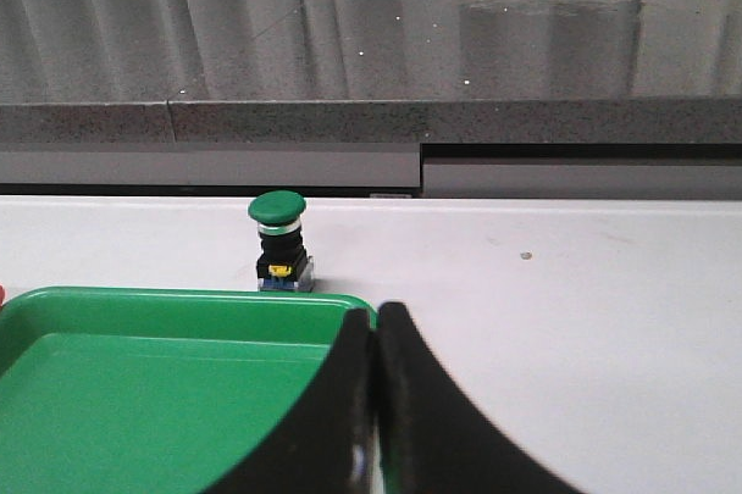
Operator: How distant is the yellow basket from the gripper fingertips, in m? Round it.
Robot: yellow basket not visible
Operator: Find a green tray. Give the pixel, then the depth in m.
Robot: (129,398), 0.35 m
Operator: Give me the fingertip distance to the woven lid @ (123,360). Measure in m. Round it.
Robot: not found
